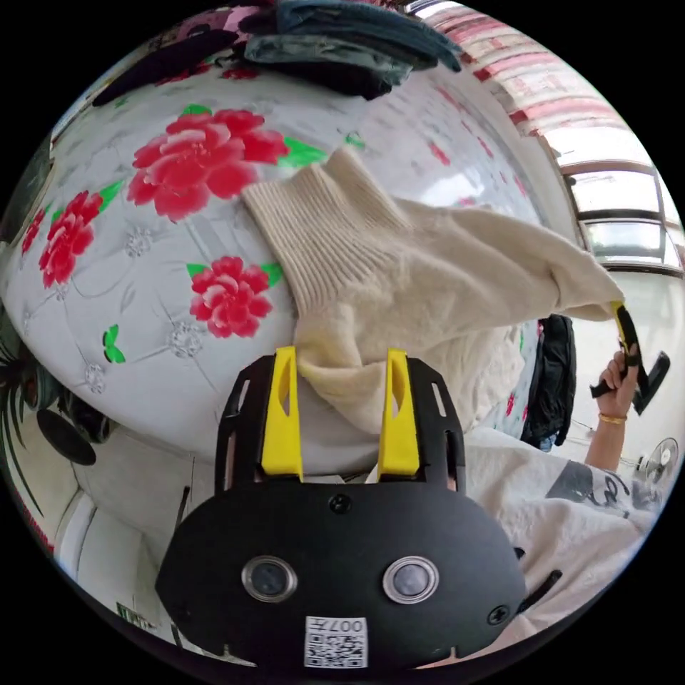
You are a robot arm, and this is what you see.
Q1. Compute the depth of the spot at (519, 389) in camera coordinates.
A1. about 53.4 centimeters

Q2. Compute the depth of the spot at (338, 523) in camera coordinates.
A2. about 4.1 centimeters

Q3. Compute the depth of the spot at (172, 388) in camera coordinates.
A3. about 13.7 centimeters

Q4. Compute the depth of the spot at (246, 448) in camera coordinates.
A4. about 6.4 centimeters

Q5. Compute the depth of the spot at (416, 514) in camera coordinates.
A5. about 4.2 centimeters

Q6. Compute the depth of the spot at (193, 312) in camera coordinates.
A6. about 14.7 centimeters

